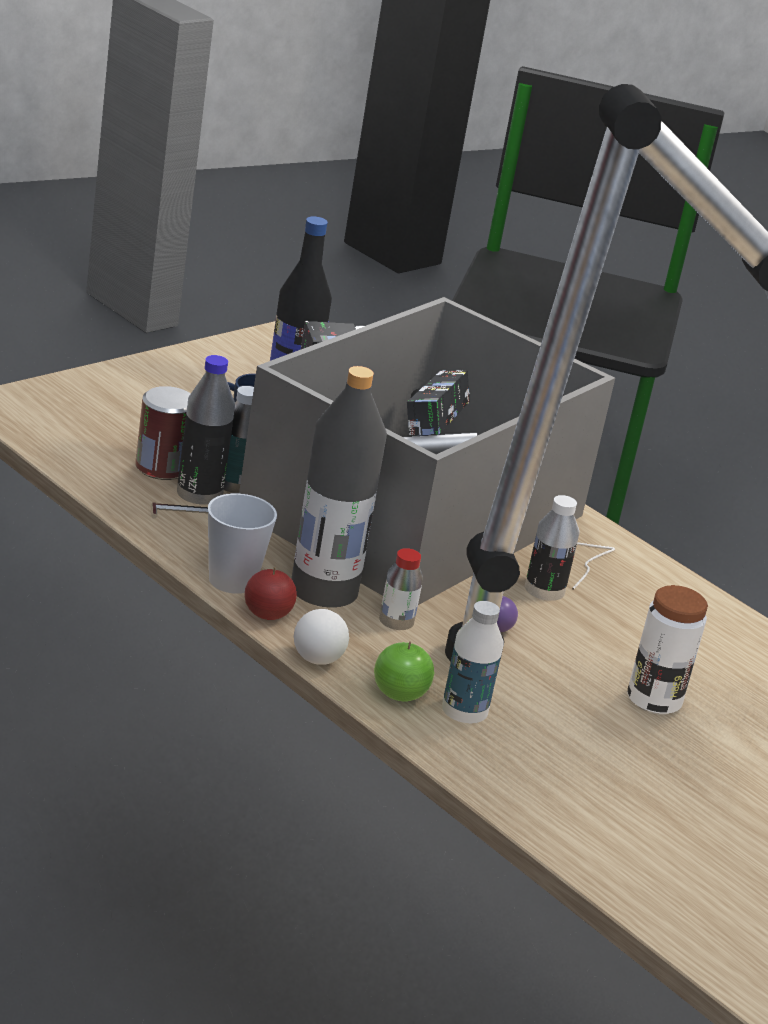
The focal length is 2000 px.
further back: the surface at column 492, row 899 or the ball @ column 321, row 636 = surface at column 492, row 899
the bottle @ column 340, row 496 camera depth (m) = 2.44
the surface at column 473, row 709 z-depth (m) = 2.34
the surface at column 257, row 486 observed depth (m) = 2.65
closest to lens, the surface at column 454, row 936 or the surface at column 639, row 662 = surface at column 639, row 662
